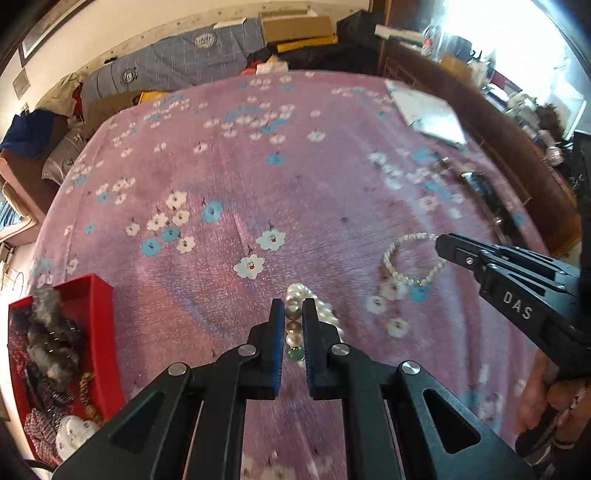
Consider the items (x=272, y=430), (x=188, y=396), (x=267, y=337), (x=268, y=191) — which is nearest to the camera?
(x=188, y=396)

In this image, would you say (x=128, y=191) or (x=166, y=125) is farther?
(x=166, y=125)

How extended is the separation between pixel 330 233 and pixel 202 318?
14.1 cm

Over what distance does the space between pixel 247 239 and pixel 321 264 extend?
7.3 centimetres

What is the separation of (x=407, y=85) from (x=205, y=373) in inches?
26.88

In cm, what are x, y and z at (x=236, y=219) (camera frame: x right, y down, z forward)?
(-5.9, -2.8, 22.3)

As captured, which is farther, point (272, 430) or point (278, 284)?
point (278, 284)

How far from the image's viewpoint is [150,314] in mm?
172

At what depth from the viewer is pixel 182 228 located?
0.218 metres

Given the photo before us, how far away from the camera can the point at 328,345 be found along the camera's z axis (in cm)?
8.5

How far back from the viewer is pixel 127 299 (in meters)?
0.177

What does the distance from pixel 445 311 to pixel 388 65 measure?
3.897 feet

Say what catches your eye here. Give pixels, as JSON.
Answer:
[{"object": "red box", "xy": [101, 333]}, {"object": "large pearl bracelet", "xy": [296, 297]}]

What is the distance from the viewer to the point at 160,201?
0.235 meters

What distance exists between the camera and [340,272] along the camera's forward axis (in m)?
0.197

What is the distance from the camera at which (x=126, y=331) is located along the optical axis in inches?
6.36

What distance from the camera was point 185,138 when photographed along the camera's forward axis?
0.299m

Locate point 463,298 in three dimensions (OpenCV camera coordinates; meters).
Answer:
(0.173, 0.054, 0.182)
